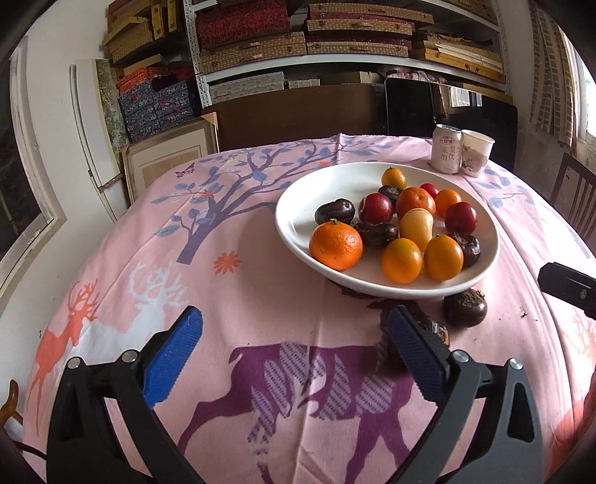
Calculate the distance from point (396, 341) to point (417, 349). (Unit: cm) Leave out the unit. 1.9
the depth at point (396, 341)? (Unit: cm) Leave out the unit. 9.7
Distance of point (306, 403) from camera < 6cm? no
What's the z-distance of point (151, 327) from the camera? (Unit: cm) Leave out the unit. 18.1
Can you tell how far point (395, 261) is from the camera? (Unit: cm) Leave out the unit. 16.7
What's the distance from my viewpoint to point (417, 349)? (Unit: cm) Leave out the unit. 7.8
